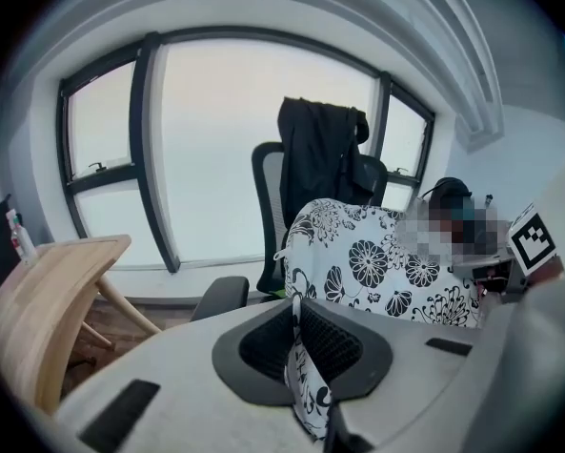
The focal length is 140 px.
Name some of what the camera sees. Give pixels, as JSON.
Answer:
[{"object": "cushion", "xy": [373, 264]}, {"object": "printed fabric", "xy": [305, 370]}]

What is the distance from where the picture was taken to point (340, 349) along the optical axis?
6.4cm

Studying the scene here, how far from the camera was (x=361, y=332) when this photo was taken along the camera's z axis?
6.1cm

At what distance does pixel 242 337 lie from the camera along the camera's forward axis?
0.212 ft

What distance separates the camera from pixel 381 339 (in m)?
0.053

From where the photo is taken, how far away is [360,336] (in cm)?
5.8
